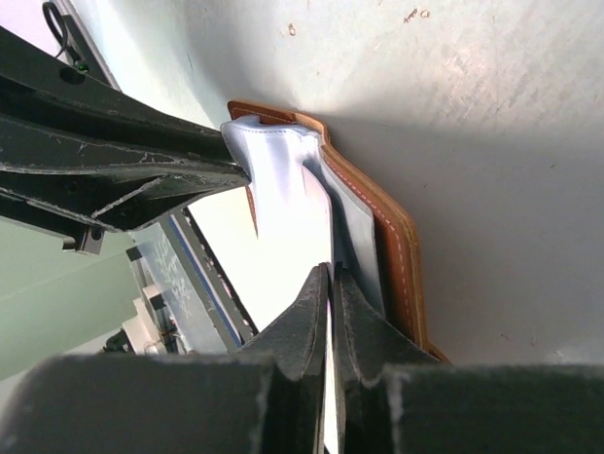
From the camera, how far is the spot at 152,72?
31.8 centimeters
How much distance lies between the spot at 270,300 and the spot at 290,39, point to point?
17.5 centimeters
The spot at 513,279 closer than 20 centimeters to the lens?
Yep
